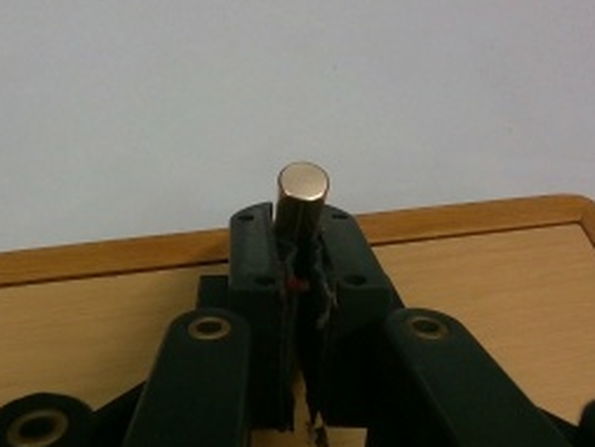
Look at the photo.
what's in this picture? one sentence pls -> A dark robot gripper is holding a shiny metal cylinder above a wooden surface, with a plain pale grey background behind it.
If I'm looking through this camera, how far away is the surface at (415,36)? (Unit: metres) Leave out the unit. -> 0.208
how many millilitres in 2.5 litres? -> 2500 millilitres
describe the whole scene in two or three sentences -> Two dark gripper fingers reach up from the bottom of the frame and close around a small shiny metal piece with a flat round top. Below them is a light wood surface with a darker wooden edge. The background is a plain, pale grey area with nothing else on it.
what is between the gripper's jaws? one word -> Cylinder
